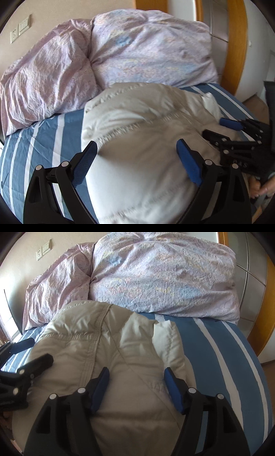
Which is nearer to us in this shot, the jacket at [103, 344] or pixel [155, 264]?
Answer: the jacket at [103, 344]
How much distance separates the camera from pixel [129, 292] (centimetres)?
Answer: 28.0 cm
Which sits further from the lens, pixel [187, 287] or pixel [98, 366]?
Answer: pixel [187, 287]
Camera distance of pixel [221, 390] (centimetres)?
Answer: 13.3 cm
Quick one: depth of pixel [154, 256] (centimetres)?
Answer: 21.8 cm
